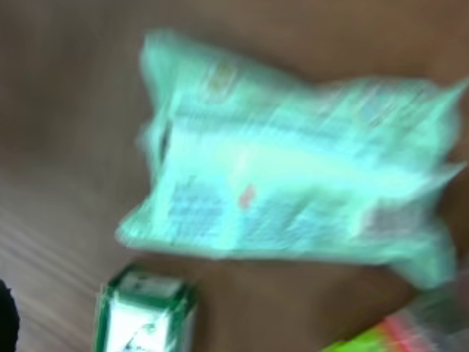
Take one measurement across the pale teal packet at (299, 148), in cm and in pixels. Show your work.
Real span ≈ 6.8 cm
Endpoints: (284, 257), (308, 83)
Apparent span = sqrt((308 - 284)^2 + (257 - 83)^2) = 176 px
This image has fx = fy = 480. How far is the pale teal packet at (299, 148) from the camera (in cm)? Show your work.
Depth = focal length * real span / apparent span = 480 * 6.8 / 176 = 18.5 cm
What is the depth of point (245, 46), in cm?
20.9
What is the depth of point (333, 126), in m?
0.17
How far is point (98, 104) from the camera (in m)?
0.21
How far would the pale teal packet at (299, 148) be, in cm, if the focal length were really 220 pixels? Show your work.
Depth = focal length * real span / apparent span = 220 * 6.8 / 176 = 8.5 cm
